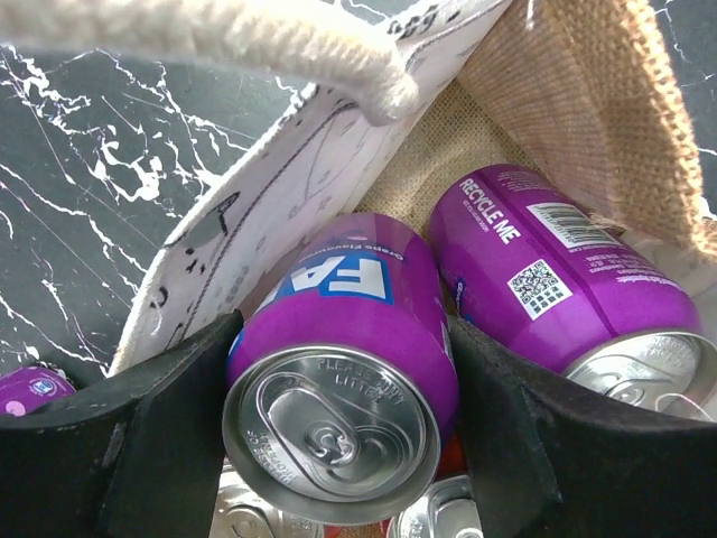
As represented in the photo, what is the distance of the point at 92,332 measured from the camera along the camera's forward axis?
0.870ft

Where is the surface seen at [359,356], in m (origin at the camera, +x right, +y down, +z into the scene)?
(0.002, 0.019, 0.096)

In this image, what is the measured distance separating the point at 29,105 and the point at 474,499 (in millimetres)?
290

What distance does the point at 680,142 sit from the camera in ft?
0.239

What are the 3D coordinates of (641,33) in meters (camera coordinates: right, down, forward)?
(0.045, -0.037, 0.067)

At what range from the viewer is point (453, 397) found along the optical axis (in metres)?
0.110

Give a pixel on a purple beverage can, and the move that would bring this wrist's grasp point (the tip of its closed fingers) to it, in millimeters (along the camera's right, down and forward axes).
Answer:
[343, 336], offset (0, -4, -49)

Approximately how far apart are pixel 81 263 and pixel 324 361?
22.3 centimetres

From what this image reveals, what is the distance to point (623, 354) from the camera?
4.71 inches

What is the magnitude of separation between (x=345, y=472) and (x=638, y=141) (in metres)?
0.095

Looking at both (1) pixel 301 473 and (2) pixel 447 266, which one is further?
(2) pixel 447 266

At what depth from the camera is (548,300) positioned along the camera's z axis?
0.135 metres

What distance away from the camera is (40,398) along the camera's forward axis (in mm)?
244

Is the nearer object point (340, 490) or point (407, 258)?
point (340, 490)

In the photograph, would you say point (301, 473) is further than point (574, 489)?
Yes

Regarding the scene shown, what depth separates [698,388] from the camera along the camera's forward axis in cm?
12.5

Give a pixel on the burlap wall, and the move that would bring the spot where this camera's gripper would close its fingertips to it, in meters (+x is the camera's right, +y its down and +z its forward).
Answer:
(594, 101), offset (0.053, -0.054, -0.059)

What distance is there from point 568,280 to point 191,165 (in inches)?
7.74

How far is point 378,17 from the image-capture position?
0.711 ft
